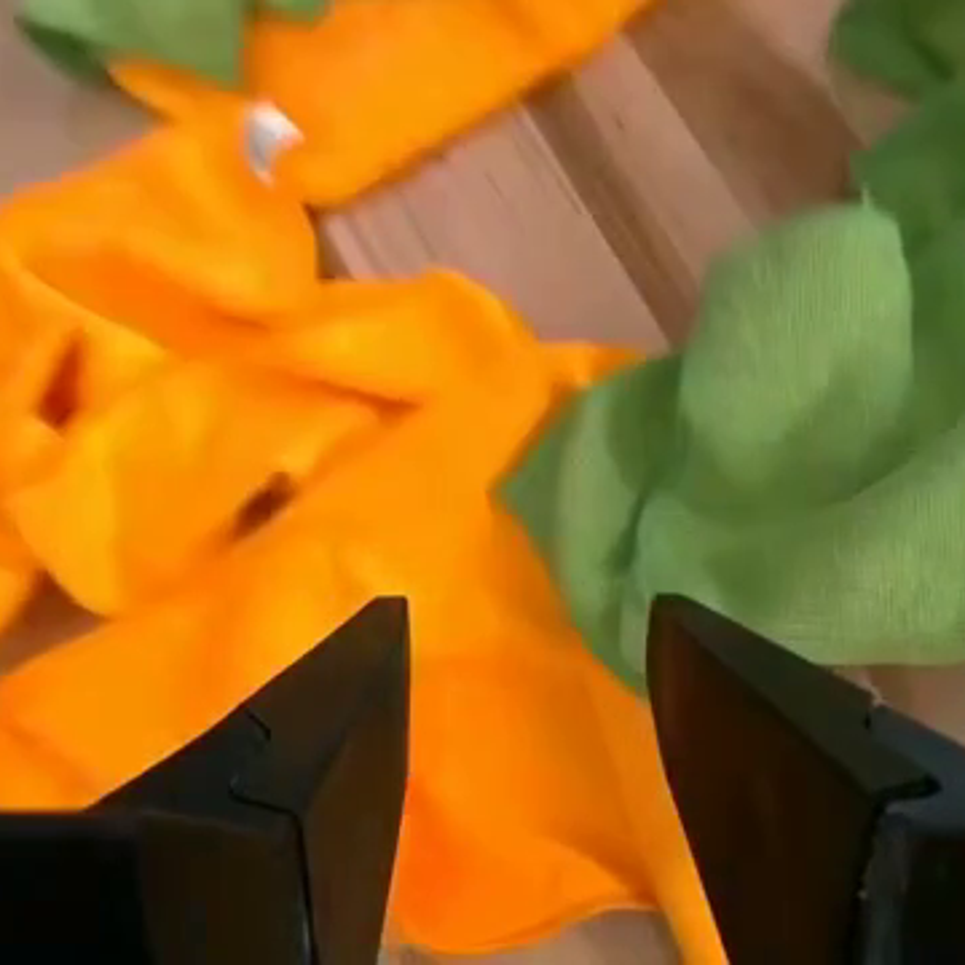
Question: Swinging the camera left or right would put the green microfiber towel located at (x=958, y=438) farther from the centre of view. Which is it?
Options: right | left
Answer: left

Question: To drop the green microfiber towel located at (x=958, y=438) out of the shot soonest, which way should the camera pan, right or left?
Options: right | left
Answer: left

